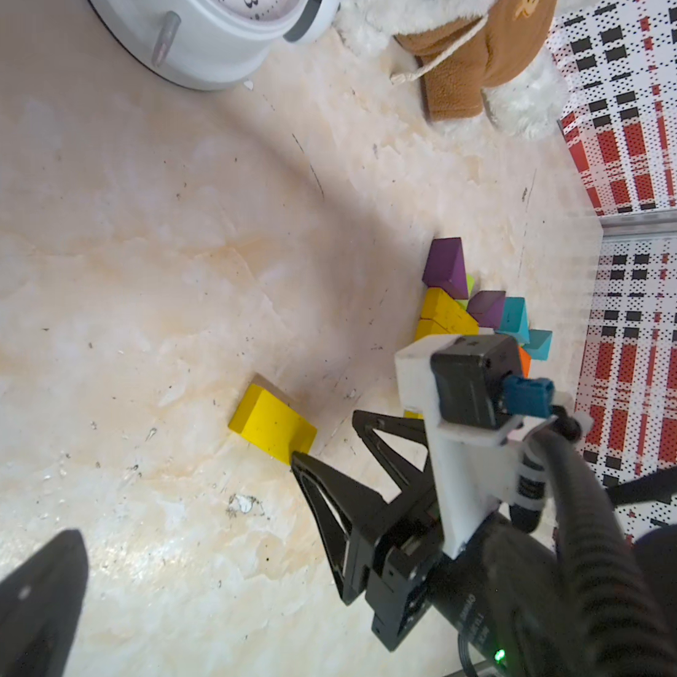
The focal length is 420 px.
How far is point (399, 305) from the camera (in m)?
0.37
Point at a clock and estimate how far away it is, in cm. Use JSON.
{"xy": [220, 50], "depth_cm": 19.9}
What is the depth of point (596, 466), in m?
0.73
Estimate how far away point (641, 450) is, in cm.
69.7
